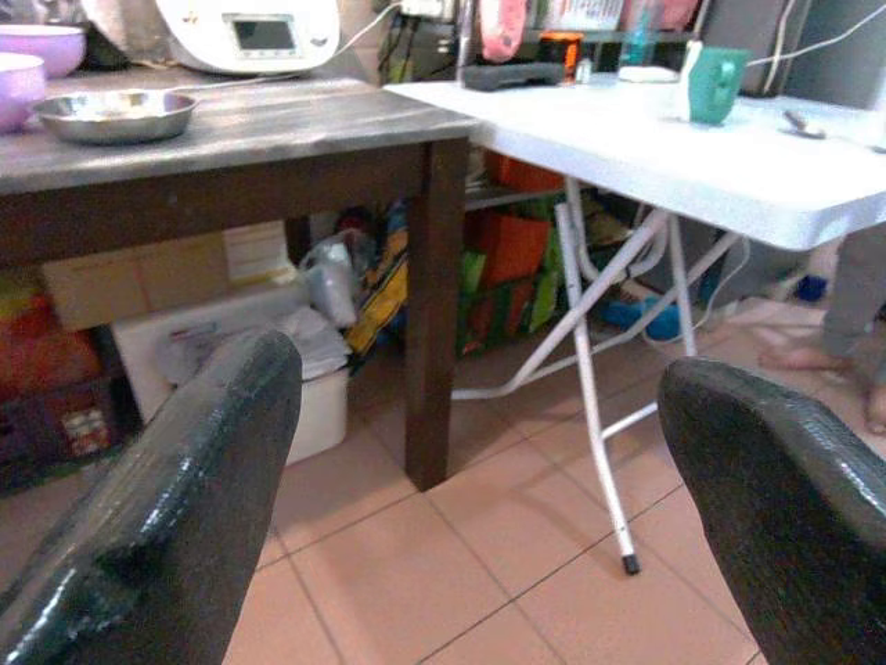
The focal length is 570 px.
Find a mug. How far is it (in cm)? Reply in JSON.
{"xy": [715, 72], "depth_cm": 77.0}
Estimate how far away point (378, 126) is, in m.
0.693
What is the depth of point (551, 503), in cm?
112.3
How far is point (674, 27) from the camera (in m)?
1.333
